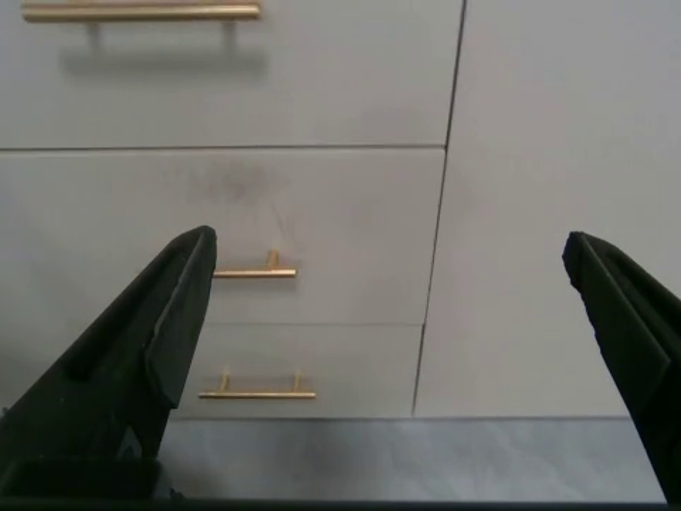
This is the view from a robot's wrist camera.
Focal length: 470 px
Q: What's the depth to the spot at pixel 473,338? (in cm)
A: Its depth is about 53.7 cm.
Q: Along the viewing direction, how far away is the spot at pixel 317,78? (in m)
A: The spot at pixel 317,78 sits about 0.331 m away.
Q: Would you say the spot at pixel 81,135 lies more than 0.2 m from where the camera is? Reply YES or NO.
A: YES
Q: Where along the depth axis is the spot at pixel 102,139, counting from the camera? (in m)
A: Looks like 0.372 m.
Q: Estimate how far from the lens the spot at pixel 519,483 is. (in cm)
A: About 67.5 cm.
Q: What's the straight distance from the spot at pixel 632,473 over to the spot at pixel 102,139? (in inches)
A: approx 32.2 in
